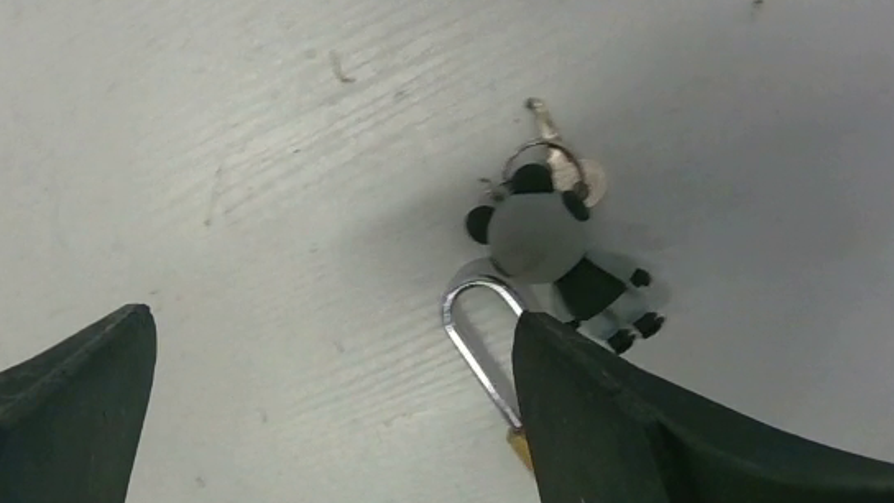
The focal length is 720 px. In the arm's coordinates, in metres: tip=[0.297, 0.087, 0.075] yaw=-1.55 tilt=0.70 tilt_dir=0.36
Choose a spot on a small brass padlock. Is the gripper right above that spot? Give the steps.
Small brass padlock: at (487, 377)
Going straight down, the gripper lands at: (400, 243)
Error right in the picture: about 0.028 m
Error up in the picture: about -0.040 m
Picture right, in the arm's axes = (cos(yaw), sin(yaw)) = (cos(-1.55), sin(-1.55)) = (0.021, -1.000)
Picture up, in the arm's axes = (-sin(yaw), cos(yaw)) = (1.000, 0.021)
Move = error right * picture right + error up * picture up = 0.028 * (0.021, -1.000) + (-0.040) * (1.000, 0.021) = (-0.039, -0.029) m
Target = tip + move = (0.297, 0.087) + (-0.039, -0.029) = (0.258, 0.058) m
Distance to move = sqrt((-0.039)^2 + (-0.029)^2) = 0.049 m
Lined up (within 0.02 m)? 0.049 >= 0.02, so no
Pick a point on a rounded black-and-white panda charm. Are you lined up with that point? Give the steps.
Rounded black-and-white panda charm: at (549, 240)
Going straight down, the gripper lands at: (400, 243)
Error right in the picture: about 0.044 m
Error up in the picture: about 0.007 m
Picture right, in the arm's axes = (cos(yaw), sin(yaw)) = (cos(-1.55), sin(-1.55)) = (0.021, -1.000)
Picture up, in the arm's axes = (-sin(yaw), cos(yaw)) = (1.000, 0.021)
Move = error right * picture right + error up * picture up = 0.044 * (0.021, -1.000) + 0.007 * (1.000, 0.021) = (0.008, -0.044) m
Target = tip + move = (0.297, 0.087) + (0.008, -0.044) = (0.305, 0.043) m
Distance to move = sqrt(0.008^2 + (-0.044)^2) = 0.045 m
Lined up (within 0.02 m)? 0.045 >= 0.02, so no
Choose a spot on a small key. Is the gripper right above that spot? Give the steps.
Small key: at (549, 153)
Going straight down, the gripper lands at: (400, 243)
Error right in the picture: about 0.043 m
Error up in the picture: about 0.029 m
Picture right, in the arm's axes = (cos(yaw), sin(yaw)) = (cos(-1.55), sin(-1.55)) = (0.021, -1.000)
Picture up, in the arm's axes = (-sin(yaw), cos(yaw)) = (1.000, 0.021)
Move = error right * picture right + error up * picture up = 0.043 * (0.021, -1.000) + 0.029 * (1.000, 0.021) = (0.030, -0.042) m
Target = tip + move = (0.297, 0.087) + (0.030, -0.042) = (0.327, 0.045) m
Distance to move = sqrt(0.030^2 + (-0.042)^2) = 0.052 m
Lined up (within 0.02 m)? 0.052 >= 0.02, so no
